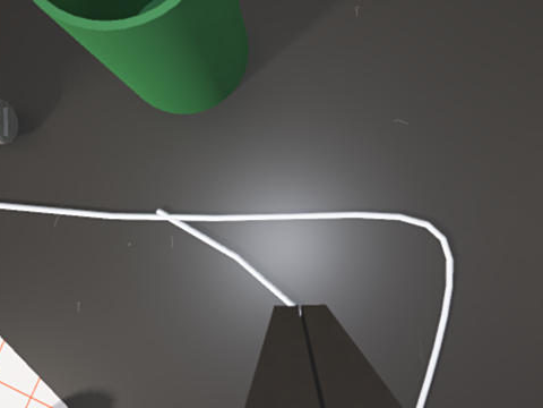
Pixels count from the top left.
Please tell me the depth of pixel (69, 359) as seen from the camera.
Around 22.8 centimeters
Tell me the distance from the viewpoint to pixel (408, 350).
Around 21.9 centimeters
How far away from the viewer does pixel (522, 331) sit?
Around 21.7 centimeters
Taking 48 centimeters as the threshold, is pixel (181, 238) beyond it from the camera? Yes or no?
No
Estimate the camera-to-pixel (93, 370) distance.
Around 22.7 centimeters
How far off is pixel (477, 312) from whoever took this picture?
Around 21.9 centimeters
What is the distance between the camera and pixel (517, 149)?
Around 22.3 centimeters
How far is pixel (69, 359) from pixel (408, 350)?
Around 17.5 centimeters
